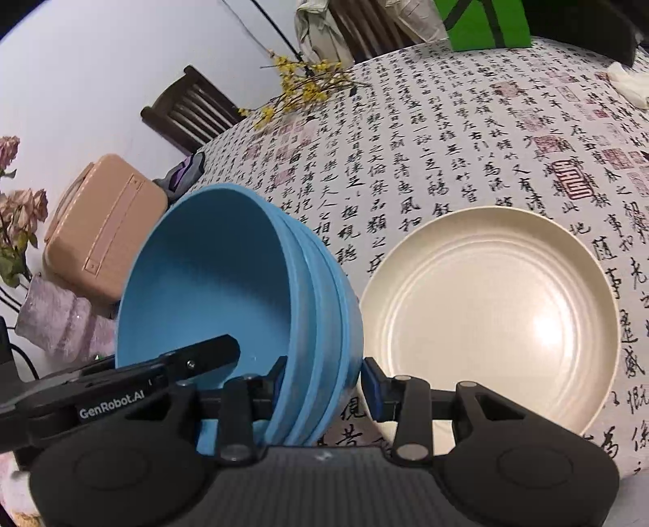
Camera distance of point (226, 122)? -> 43.7in
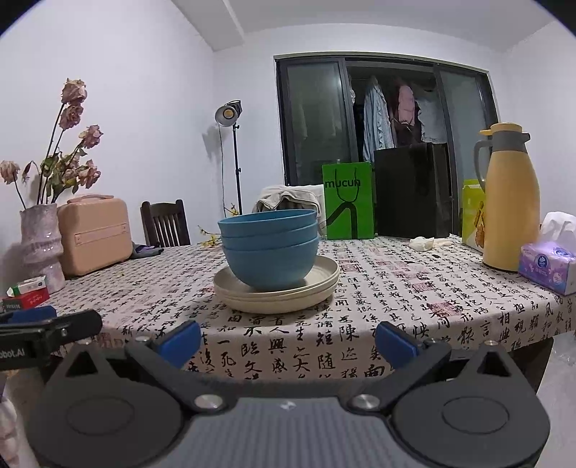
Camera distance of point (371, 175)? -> 36.1in
